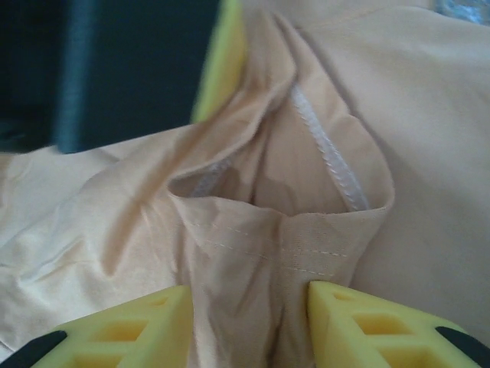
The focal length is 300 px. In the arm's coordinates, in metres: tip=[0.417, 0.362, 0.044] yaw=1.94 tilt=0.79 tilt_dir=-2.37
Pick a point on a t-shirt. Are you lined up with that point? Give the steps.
T-shirt: at (252, 254)
Going straight down, the gripper lands at: (258, 295)
Error right in the image ~ -0.002 m
Error up in the image ~ 0.014 m
Image right, in the arm's axes = (cos(yaw), sin(yaw)) = (cos(1.94), sin(1.94)) = (-0.361, 0.933)
Image up, in the arm's axes = (-sin(yaw), cos(yaw)) = (-0.933, -0.361)
Move = error right * image right + error up * image up = -0.002 * (-0.361, 0.933) + 0.014 * (-0.933, -0.361) = (-0.012, -0.007) m
New position = tip + move = (0.417, 0.362) + (-0.012, -0.007) = (0.405, 0.355) m
Length of the move = sqrt((-0.012)**2 + (-0.007)**2) = 0.014 m
Lined up (within 0.02 m)? 0.014 < 0.02, so yes
